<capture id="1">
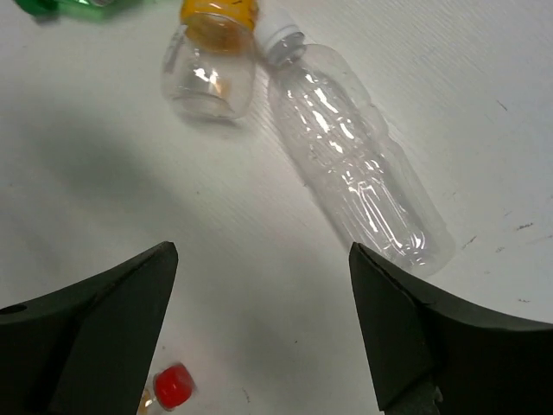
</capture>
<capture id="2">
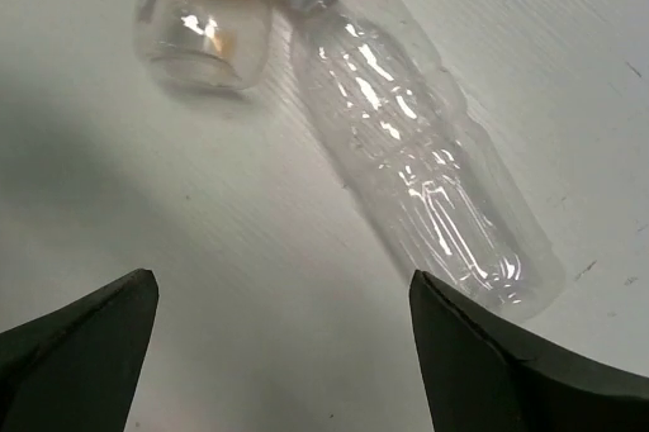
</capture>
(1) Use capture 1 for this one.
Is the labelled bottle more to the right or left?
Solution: Right.
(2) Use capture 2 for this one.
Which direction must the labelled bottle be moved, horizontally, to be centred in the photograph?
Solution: Left.
